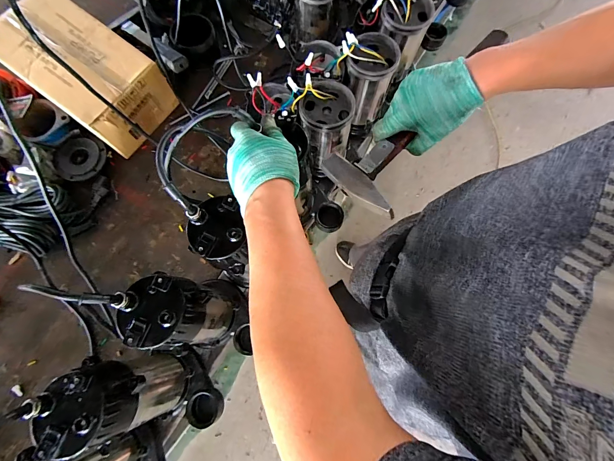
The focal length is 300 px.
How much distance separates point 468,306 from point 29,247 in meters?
0.735

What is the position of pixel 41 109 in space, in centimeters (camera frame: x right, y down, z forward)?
(-56.3, -25.7, 61.4)

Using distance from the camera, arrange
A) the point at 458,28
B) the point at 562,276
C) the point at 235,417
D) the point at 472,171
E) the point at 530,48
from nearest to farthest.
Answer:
the point at 562,276 → the point at 530,48 → the point at 235,417 → the point at 472,171 → the point at 458,28

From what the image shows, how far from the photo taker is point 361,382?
21.3 cm

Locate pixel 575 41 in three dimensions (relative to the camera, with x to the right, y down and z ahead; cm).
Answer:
(28.3, -20.0, 32.4)

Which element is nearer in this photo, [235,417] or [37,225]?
[37,225]

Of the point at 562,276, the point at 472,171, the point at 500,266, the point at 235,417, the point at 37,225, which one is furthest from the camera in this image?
the point at 472,171

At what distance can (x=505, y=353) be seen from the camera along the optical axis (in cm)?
17.7

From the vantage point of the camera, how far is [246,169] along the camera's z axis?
0.358m

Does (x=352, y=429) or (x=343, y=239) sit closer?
(x=352, y=429)

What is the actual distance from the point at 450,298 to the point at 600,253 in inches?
3.69

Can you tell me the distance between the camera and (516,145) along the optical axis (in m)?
1.448

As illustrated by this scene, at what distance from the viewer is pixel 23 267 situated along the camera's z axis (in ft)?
1.947

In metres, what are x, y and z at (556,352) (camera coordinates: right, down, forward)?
(0.120, 0.059, 0.153)

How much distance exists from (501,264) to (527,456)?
11.1 cm

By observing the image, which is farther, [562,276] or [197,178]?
[197,178]

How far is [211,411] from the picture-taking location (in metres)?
0.539

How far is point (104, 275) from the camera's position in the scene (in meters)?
0.601

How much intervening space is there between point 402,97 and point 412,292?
0.246 metres

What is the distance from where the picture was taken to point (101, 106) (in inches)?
20.56

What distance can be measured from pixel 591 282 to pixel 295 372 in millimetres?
170

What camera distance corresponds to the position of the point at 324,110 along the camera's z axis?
19.92 inches

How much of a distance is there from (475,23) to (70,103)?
1984 mm
